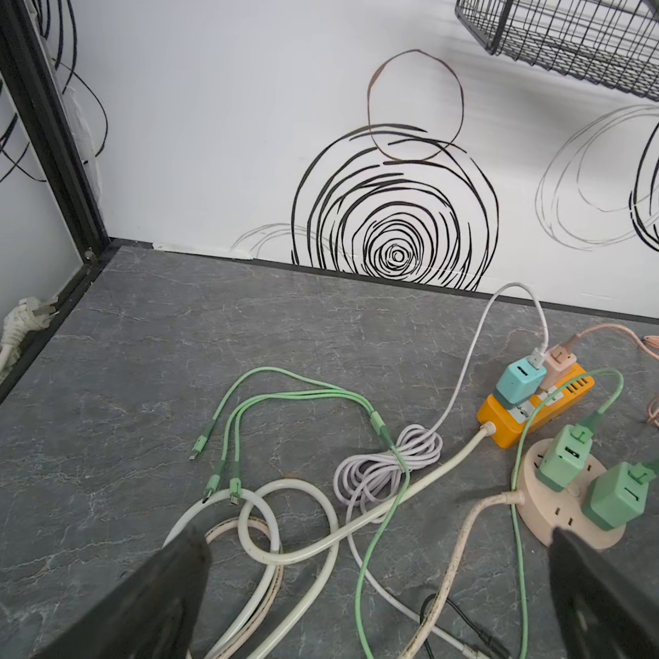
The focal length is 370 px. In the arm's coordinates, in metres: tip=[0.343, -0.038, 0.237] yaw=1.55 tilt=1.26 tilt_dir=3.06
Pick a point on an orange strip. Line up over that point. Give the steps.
Orange strip: at (498, 421)
Where the gripper would land: below the picture
Gap right in the picture ~ 0.176 m
Gap up in the picture ~ 0.189 m
Picture right, in the arm's axes = (cos(yaw), sin(yaw)) = (cos(1.55), sin(1.55)) = (0.021, 1.000)
Picture up, in the arm's axes = (-sin(yaw), cos(yaw)) = (-1.000, 0.021)
Move = gap right * picture right + gap up * picture up = 0.176 * (0.021, 1.000) + 0.189 * (-1.000, 0.021) = (-0.185, 0.180) m
Goal = tip + move = (0.343, -0.038) + (-0.185, 0.180) = (0.158, 0.142) m
Length of the move = sqrt((-0.185)**2 + 0.180**2) = 0.258 m
Lined up to begin with (within 0.02 m)? 0.258 >= 0.02, so no
